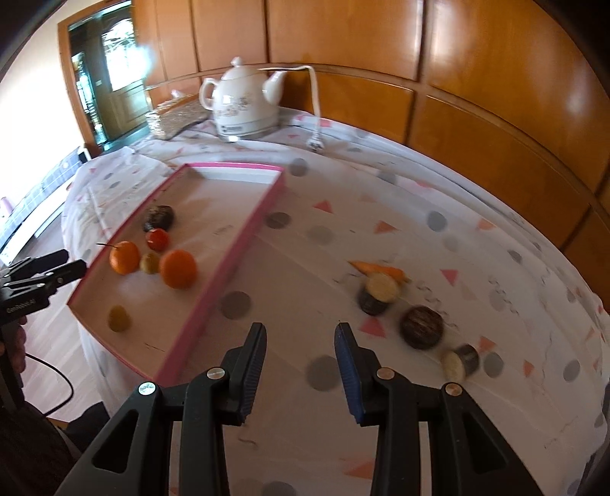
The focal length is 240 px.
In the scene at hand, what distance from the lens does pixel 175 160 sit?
1.388 ft

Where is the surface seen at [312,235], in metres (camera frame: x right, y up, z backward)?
(0.015, 0.037, -0.275)

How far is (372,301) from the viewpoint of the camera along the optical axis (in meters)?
0.20

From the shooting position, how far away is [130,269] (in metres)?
0.23

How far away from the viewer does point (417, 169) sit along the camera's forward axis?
0.35 m

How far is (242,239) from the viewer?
239mm

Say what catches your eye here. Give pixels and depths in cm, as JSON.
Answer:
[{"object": "patterned tabletop", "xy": [289, 275], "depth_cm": 24.1}]

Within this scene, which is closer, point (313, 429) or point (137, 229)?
point (313, 429)

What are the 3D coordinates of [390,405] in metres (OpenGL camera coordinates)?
(0.028, -0.043, -0.059)

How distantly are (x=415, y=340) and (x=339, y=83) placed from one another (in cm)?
48.5

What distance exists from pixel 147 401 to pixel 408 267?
0.27m

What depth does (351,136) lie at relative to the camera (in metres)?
0.42

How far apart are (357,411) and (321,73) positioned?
0.56 m

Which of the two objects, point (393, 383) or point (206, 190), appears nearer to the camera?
point (393, 383)

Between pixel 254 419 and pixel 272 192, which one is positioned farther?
pixel 272 192

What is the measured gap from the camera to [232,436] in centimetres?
14.5

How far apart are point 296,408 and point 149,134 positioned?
92.7 centimetres

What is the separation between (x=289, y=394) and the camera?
171 millimetres
